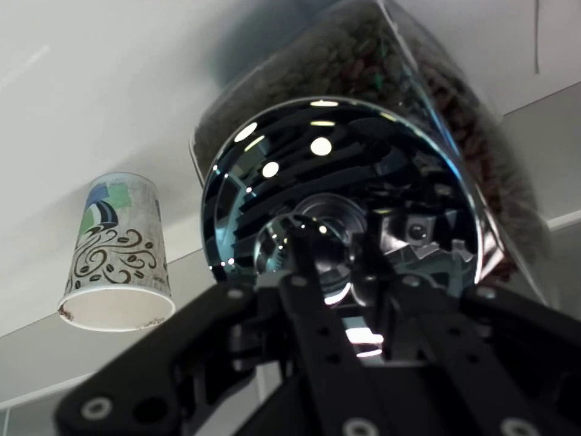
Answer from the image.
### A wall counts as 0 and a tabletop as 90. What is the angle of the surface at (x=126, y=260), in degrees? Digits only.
7

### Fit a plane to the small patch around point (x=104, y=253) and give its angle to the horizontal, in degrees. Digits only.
83

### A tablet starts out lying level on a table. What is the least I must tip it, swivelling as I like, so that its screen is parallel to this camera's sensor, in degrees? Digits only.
58

